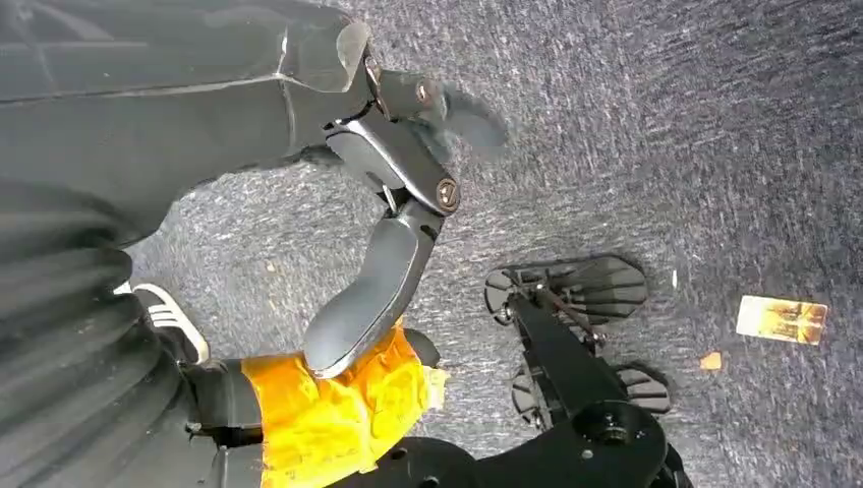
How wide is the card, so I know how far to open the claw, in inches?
about 2.1 inches
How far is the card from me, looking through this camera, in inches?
about 21.1 inches
